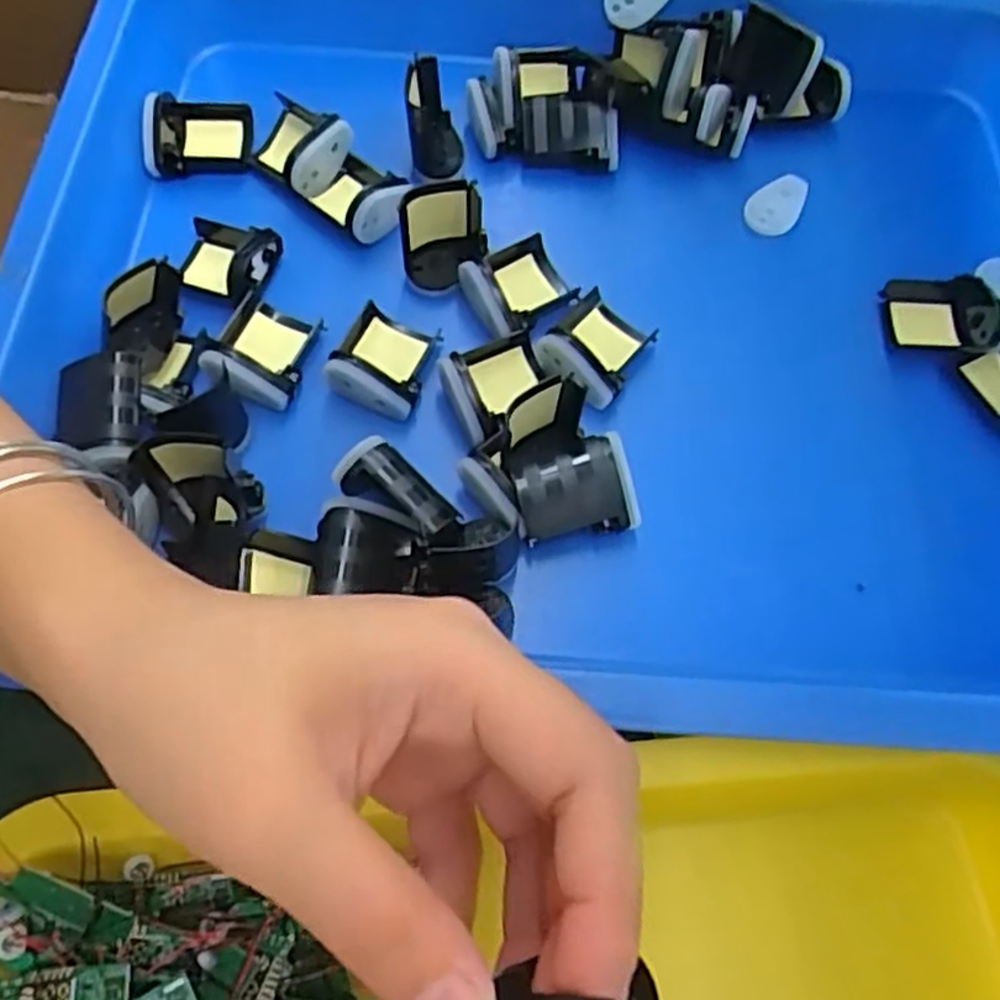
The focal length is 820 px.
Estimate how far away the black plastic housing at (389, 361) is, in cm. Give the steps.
Opposite edges: (329, 354), (418, 401)
Real size: about 3.9 cm
Size in pixels = sqrt((418 - 329)^2 + (401 - 354)^2) = 101 px
Distance = focal length * real size / size in pixels = 820 * 3.9 / 101 = 31.7 cm
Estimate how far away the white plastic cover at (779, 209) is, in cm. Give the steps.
Opposite edges: (743, 205), (804, 205)
Real size: about 2.7 cm
Size in pixels = 804 - 743 = 61 px
Distance = focal length * real size / size in pixels = 820 * 2.7 / 61 = 36.3 cm
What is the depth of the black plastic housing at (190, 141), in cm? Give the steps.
Opposite edges: (141, 135), (253, 135)
Real size: about 4.9 cm
Size in pixels = 253 - 141 = 112 px
Distance = focal length * real size / size in pixels = 820 * 4.9 / 112 = 35.9 cm
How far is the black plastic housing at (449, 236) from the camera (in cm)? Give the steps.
Opposite edges: (444, 182), (444, 293)
Real size: about 4.4 cm
Size in pixels = 293 - 182 = 111 px
Distance = focal length * real size / size in pixels = 820 * 4.4 / 111 = 32.5 cm
